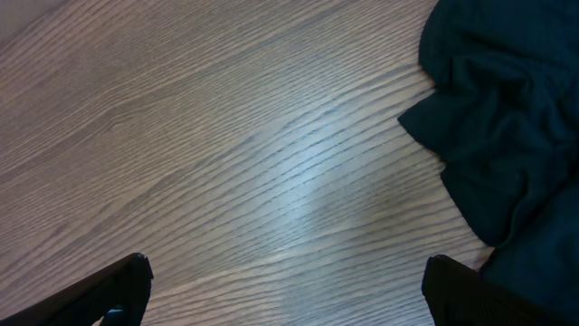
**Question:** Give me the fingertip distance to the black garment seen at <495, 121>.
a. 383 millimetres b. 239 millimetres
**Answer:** b. 239 millimetres

